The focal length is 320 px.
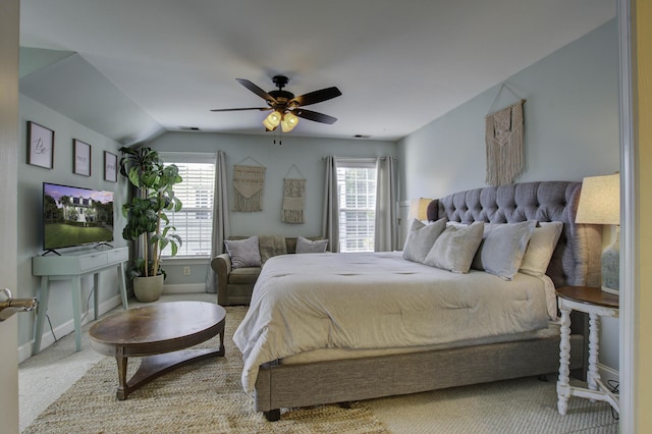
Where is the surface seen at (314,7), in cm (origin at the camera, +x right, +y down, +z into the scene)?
(-7, -131, 201)

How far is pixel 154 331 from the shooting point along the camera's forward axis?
6.97 feet

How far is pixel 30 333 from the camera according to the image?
2691 mm

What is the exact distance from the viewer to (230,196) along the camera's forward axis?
16.7 ft

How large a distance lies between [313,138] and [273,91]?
7.53 feet

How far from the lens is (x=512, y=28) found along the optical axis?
220 centimetres

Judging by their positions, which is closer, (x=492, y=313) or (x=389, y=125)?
(x=492, y=313)

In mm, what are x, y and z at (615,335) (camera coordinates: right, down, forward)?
(1879, 770, 2078)

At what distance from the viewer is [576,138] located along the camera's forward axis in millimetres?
2387

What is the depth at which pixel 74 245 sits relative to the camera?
3.14 meters

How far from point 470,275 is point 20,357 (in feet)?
11.6

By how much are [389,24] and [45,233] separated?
3236mm

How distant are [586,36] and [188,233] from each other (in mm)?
5154

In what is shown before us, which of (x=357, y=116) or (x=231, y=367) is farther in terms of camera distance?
(x=357, y=116)

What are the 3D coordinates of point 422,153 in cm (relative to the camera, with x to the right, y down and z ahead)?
(140, -93, 467)

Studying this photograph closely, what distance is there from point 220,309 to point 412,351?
5.16ft

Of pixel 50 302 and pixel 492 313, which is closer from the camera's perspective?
pixel 492 313

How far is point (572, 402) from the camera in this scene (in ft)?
6.52

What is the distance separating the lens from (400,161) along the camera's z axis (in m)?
5.39

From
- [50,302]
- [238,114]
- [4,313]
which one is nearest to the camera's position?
[4,313]

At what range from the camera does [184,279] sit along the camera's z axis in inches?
197

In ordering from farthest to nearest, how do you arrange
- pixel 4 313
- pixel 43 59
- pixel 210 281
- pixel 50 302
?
1. pixel 210 281
2. pixel 50 302
3. pixel 43 59
4. pixel 4 313

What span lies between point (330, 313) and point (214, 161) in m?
3.97
